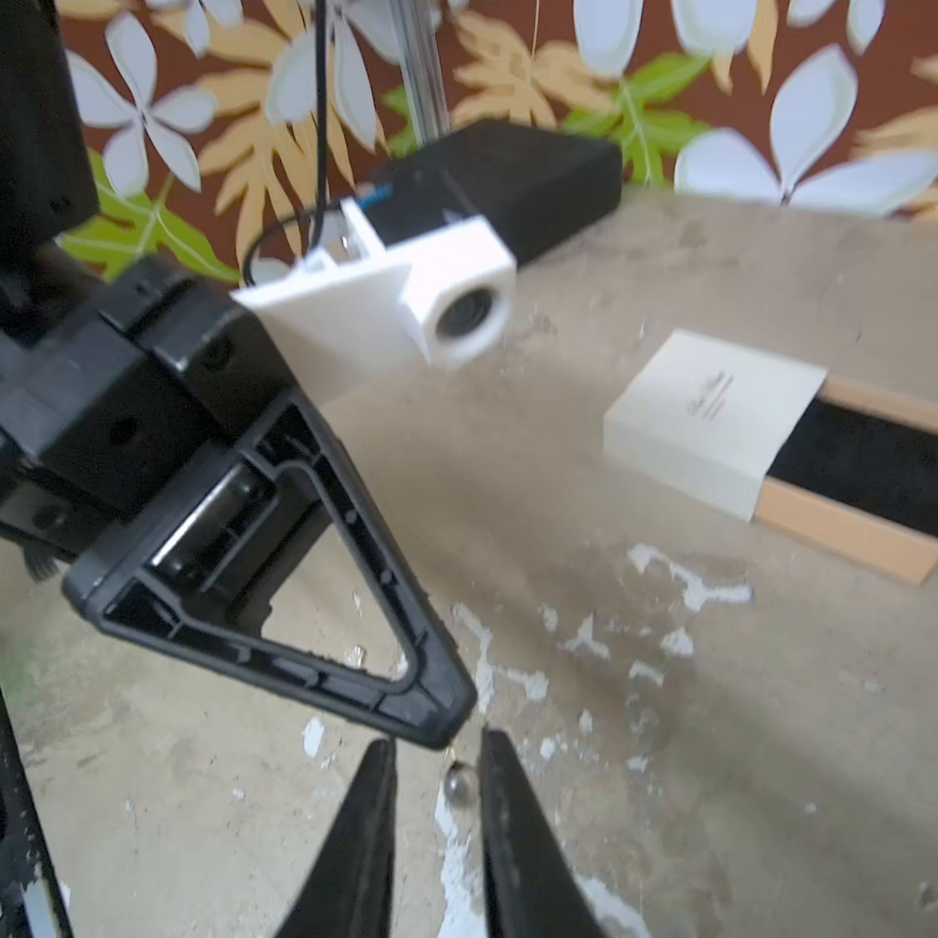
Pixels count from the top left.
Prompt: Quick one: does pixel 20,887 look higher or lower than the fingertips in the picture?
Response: In the picture, pixel 20,887 appears lower than the fingertips.

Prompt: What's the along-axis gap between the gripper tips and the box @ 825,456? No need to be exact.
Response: 20 cm ahead.

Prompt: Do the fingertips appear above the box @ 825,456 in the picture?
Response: No.

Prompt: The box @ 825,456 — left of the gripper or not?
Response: No.

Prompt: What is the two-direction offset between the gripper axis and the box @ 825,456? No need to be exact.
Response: The gripper should go 21 cm right and 4 cm down.

